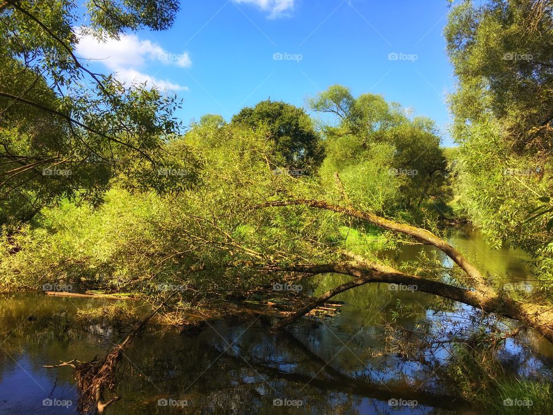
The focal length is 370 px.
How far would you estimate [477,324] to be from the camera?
24.7 feet

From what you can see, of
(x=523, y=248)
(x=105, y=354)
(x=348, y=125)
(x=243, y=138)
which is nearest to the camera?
(x=105, y=354)

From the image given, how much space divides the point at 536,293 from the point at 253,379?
19.8 ft

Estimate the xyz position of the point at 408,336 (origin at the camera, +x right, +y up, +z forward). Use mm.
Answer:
(2841, -2767, 8023)

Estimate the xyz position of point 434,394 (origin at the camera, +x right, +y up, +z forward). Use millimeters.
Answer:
(3031, -3597, 7184)

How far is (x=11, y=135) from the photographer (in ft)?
36.7

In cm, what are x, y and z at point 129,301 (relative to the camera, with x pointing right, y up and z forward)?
(-447, -286, 1134)

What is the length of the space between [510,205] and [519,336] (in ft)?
13.8

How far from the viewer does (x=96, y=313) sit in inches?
399

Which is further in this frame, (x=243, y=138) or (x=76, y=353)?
(x=243, y=138)

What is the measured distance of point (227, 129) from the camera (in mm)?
18000

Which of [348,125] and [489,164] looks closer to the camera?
[489,164]

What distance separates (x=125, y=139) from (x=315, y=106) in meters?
28.4

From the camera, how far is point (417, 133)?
3028 cm

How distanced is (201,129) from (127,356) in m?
11.1

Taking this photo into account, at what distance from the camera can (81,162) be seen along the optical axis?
6.83m

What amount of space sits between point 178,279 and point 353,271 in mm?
4075

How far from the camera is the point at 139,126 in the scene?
20.7ft

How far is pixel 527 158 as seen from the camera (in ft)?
31.1

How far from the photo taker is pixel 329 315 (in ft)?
36.8

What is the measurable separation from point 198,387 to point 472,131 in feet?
25.4

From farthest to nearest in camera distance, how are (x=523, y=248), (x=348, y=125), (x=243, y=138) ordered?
1. (x=348, y=125)
2. (x=243, y=138)
3. (x=523, y=248)
